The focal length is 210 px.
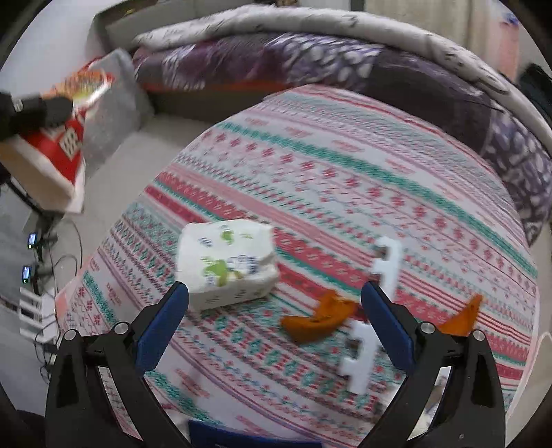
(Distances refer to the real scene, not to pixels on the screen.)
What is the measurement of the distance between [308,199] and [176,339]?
7.79 inches

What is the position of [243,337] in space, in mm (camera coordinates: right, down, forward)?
(-29, 98, 165)

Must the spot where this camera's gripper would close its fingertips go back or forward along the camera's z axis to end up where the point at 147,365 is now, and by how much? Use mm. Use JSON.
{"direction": "back", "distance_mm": 73}

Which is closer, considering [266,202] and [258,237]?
[258,237]

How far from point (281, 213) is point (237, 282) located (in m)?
0.09

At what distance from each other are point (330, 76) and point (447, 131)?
0.26 metres

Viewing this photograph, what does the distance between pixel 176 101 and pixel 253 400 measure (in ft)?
3.53

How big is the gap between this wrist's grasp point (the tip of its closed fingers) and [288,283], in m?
0.06

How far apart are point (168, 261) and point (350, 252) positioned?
187 mm

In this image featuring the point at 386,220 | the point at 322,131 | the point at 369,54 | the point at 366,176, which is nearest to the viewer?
the point at 386,220

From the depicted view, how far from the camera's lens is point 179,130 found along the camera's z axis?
2.753 feet

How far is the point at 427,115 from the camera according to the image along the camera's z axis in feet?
0.93

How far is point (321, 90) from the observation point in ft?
1.17

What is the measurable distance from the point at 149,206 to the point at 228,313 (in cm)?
18.2

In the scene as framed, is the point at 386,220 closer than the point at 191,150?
Yes

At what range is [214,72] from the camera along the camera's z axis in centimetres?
51.0

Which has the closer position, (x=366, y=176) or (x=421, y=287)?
(x=421, y=287)

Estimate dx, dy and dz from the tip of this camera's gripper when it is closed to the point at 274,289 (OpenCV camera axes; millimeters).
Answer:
(-3, 21, 55)

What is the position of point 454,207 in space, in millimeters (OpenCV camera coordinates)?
(215, -21, 189)

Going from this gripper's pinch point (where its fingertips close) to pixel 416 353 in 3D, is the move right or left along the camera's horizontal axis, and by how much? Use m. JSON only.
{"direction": "right", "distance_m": 0.050}

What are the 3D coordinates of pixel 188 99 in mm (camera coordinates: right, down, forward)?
(-371, -529, 726)

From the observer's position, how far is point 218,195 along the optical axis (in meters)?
0.24

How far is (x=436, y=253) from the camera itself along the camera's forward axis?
0.573 feet

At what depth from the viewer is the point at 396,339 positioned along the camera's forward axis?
2.68 inches

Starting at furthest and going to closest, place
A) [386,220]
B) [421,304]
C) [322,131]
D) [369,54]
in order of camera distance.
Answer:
[369,54] → [322,131] → [386,220] → [421,304]

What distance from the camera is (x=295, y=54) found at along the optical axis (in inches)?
14.50

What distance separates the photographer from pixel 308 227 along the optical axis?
0.21 meters
